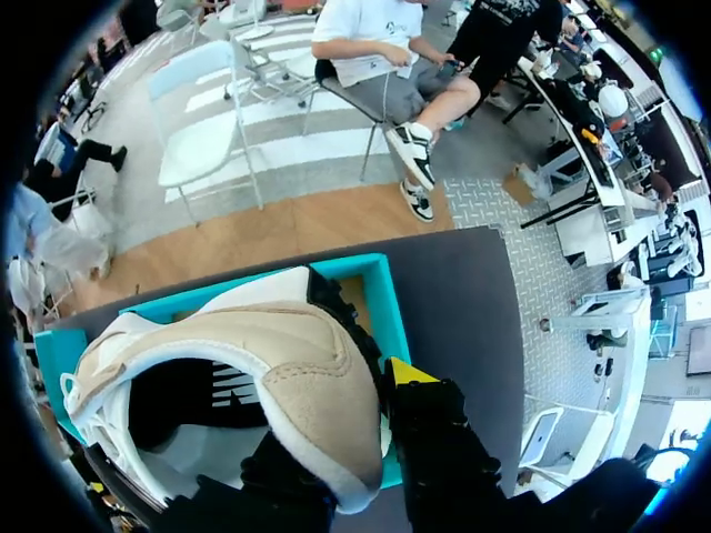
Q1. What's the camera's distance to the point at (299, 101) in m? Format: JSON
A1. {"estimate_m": 1.23}

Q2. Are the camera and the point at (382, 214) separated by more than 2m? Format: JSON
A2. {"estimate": false}

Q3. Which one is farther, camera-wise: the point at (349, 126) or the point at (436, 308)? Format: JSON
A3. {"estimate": "point at (349, 126)"}

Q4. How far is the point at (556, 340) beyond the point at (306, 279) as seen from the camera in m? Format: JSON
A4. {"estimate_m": 1.26}

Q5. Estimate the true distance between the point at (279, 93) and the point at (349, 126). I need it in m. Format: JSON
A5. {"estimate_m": 0.63}

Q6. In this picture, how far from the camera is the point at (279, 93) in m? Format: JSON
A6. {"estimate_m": 1.21}

